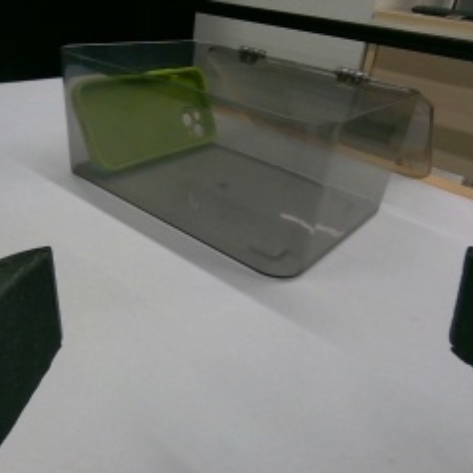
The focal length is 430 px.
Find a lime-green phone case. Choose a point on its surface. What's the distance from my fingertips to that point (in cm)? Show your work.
Where the fingertips would meet: pixel (250, 261), depth: about 11.2 cm
Lime-green phone case: pixel (138, 119), depth: about 28.4 cm
Ahead = object depth - fingertip depth = 28.4 - 11.2 = 17.2 cm
Right of the fingertips: about -6.0 cm
Down from the fingertips: about -8.4 cm
Straight-line distance = sqrt(ahead^2 + right^2 + down^2) = sqrt(17.2^2 + (-6.0)^2 + (-8.4)^2) = 20.1 cm
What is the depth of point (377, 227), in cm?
33.4
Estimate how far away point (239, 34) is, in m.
1.673
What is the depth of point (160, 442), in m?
0.163
